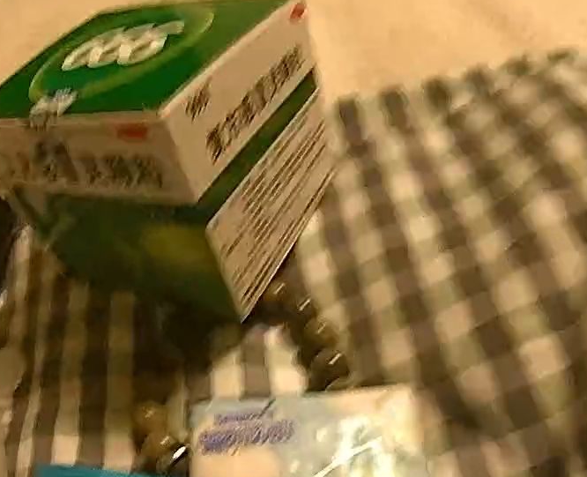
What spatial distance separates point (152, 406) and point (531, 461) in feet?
0.356

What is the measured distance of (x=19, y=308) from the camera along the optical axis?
0.671 ft

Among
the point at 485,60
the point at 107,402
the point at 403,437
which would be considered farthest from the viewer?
the point at 485,60

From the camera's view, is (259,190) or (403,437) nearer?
(403,437)

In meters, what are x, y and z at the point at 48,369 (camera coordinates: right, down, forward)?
(-0.088, 0.043, 0.177)

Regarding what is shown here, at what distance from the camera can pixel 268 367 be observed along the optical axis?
16.1 centimetres

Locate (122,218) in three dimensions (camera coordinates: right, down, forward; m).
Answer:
(-0.049, -0.007, 0.152)

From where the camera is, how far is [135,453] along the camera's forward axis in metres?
0.149

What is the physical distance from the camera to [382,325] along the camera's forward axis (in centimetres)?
15.6

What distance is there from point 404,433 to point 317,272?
3.05 inches

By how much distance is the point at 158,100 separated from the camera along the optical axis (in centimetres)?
12.1

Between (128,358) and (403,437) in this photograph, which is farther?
(128,358)

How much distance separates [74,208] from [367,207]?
9.7cm

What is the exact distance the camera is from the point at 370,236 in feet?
0.590

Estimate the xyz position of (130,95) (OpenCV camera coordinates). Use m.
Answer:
(-0.040, -0.036, 0.127)

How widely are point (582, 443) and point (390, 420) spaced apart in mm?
44

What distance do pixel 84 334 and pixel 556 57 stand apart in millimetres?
208

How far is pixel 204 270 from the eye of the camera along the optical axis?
0.155 meters

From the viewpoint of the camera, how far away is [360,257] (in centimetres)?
17.6

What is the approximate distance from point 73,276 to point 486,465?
0.160 metres

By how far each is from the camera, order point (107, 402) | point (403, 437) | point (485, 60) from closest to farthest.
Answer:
point (403, 437), point (107, 402), point (485, 60)

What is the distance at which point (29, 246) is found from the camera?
0.748 feet

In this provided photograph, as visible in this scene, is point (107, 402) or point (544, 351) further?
point (107, 402)
